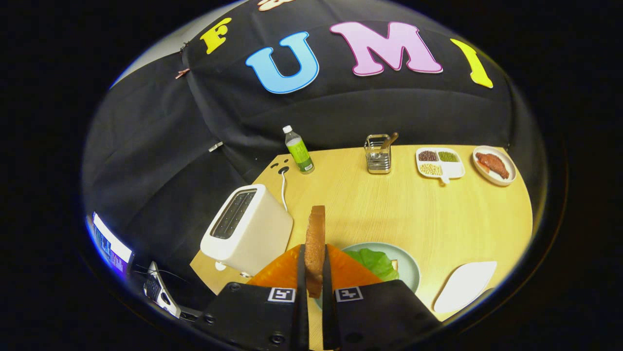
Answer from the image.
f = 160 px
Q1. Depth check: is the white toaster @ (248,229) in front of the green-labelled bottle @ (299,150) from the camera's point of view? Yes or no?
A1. Yes.

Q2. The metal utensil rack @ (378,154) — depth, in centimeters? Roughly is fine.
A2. Around 45 cm.

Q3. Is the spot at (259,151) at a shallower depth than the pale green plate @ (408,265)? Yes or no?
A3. No.

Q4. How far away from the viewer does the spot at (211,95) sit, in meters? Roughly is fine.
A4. Roughly 0.72 m.

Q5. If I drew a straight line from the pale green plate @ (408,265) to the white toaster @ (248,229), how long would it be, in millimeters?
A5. Looks like 303 mm.

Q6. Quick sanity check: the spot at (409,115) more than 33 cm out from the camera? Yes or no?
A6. Yes.

